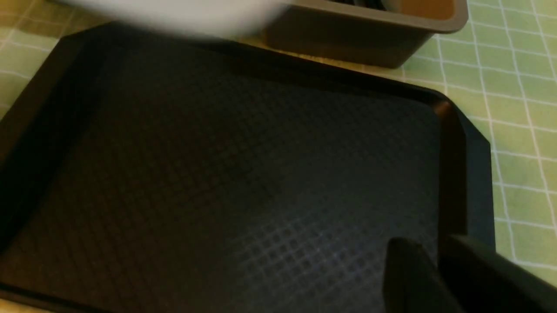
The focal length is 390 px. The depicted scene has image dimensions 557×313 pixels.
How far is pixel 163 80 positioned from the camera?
1.357 feet

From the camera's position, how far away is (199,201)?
351 millimetres

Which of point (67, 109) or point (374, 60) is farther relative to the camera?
point (374, 60)

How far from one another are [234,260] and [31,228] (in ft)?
0.550

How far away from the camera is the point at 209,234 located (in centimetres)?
33.7

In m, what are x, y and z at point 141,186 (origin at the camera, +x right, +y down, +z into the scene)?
(-0.129, 0.021, 0.352)

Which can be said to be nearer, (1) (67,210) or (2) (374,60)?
(1) (67,210)

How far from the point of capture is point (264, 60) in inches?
17.14

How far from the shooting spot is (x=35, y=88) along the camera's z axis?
357mm

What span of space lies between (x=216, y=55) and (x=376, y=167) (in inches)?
8.35

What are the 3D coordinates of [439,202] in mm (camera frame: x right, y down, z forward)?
(145, 37, 376)

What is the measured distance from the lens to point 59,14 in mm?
449

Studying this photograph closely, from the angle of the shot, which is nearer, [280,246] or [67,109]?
[280,246]

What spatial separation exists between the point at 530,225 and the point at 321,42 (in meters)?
0.276

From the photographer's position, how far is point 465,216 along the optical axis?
0.341m

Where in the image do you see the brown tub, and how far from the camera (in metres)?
[370, 30], 0.393 metres

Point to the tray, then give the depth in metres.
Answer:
(239,174), 0.368 metres

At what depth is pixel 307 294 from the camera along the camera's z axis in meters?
0.321

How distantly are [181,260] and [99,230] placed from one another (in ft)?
0.240
